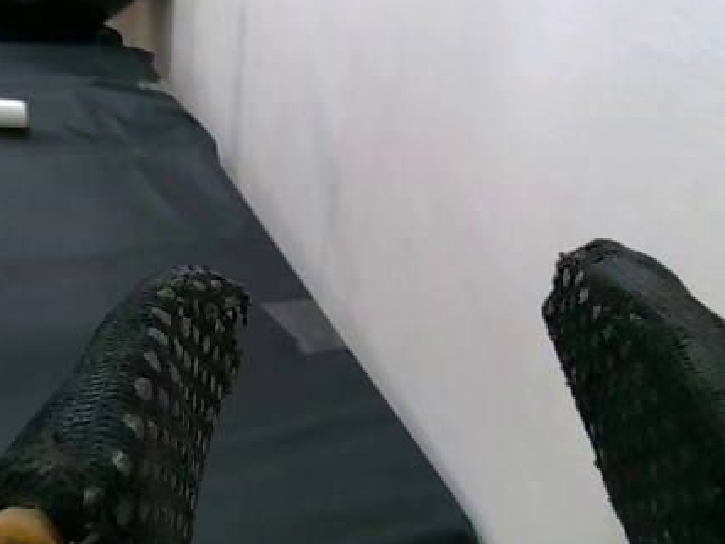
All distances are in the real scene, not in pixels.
The estimated distance from the point at (x=548, y=7) to the point at (x=328, y=262) is 277 mm.
Comparing the point at (x=548, y=7) with the point at (x=215, y=245), the object at greater depth is the point at (x=215, y=245).
The distance between the camera and the point at (x=661, y=413) comes out to 71 mm.
The point at (x=174, y=9) appears at a camera distance of 891 mm.
The camera is separated from the point at (x=328, y=262) by 545 mm.
In camera coordinates, the point at (x=394, y=396) has a depth of 451 mm.
The point at (x=147, y=92) appears at a camera distance of 793 mm.
